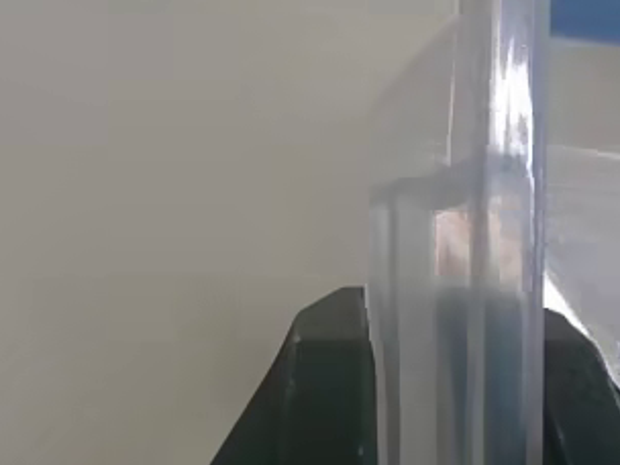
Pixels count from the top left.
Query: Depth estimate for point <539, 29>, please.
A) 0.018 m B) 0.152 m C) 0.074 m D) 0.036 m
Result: C
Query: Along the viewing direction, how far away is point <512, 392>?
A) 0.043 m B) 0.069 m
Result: B
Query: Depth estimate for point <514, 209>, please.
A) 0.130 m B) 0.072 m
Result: B
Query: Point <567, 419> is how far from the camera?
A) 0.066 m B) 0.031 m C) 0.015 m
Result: A
